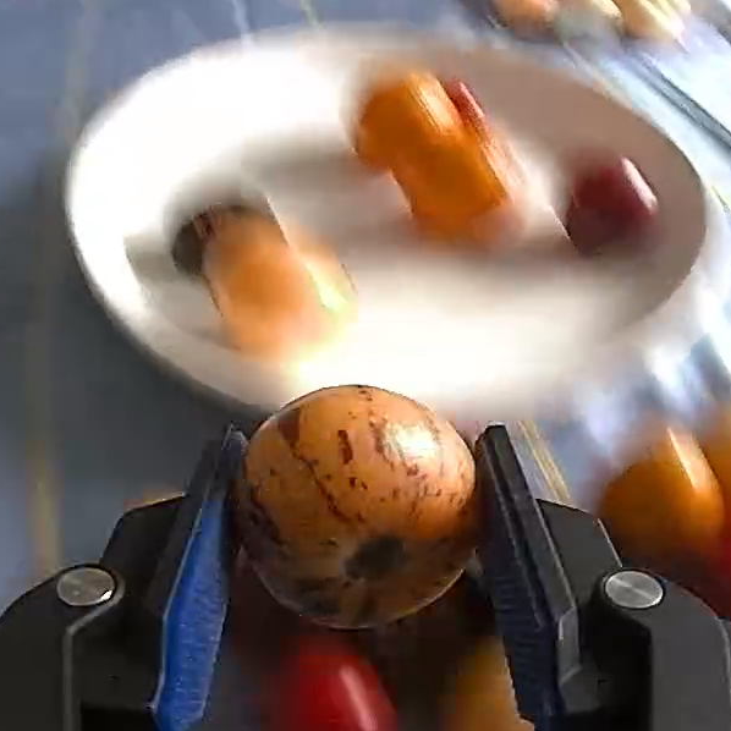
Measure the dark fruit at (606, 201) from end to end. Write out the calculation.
True span ≈ 3.3 cm
Edges: (595, 164), (620, 246)
Span in pixels = √((620 - 595)² + (246 - 164)²) = 86 px
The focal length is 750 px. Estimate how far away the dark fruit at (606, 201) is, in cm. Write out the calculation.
Distance = focal length · true span / span in pixels = 750 · 3.3 / 86 = 28.8 cm
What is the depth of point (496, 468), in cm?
10.7
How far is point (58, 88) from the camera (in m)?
0.413
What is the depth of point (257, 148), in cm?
34.5
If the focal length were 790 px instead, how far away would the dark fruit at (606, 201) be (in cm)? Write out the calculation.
Distance = focal length · true span / span in pixels = 790 · 3.3 / 86 = 30.3 cm
